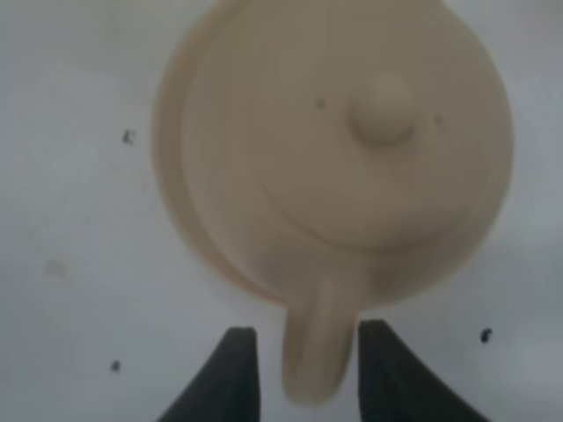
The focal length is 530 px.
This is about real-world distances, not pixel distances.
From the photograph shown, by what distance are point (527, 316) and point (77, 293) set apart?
0.161 m

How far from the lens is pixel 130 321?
183 millimetres

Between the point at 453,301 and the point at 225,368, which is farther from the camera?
the point at 453,301

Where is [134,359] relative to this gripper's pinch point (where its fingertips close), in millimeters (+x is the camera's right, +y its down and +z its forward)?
(-53, 20, 63)

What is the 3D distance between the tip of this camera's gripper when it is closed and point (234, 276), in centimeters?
6.8

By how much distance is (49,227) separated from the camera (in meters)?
0.180

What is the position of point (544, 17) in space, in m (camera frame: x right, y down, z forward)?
(0.098, -0.073, 0.202)

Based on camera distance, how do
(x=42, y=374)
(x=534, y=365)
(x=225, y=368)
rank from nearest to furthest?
(x=225, y=368) → (x=42, y=374) → (x=534, y=365)

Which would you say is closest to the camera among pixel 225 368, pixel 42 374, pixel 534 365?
pixel 225 368

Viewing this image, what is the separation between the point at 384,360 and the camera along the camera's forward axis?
0.317 feet

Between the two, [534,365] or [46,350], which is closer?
[46,350]

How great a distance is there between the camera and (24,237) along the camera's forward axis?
0.179 m

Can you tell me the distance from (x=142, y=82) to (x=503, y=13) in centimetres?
13.4

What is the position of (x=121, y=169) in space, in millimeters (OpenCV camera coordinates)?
(-55, -15, 183)

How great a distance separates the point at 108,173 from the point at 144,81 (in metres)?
0.034

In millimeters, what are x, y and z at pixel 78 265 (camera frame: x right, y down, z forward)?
(-69, 18, 181)

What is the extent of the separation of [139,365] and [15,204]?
0.222 feet

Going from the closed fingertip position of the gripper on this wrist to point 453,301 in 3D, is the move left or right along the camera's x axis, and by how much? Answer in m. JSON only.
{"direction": "right", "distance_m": 0.060}

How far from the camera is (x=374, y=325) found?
114 mm

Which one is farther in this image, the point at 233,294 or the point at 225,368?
the point at 233,294

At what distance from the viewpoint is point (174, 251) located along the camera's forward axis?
185 mm

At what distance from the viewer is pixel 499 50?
200 millimetres

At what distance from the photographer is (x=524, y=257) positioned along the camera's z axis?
0.657 ft

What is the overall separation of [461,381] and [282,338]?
2.68 inches

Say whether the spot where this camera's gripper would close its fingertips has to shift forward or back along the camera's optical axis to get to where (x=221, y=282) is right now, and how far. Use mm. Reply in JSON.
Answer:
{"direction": "forward", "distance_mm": 66}

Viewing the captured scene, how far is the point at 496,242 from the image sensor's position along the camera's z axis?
0.199 metres

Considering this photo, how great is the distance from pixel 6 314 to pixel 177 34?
0.360 feet
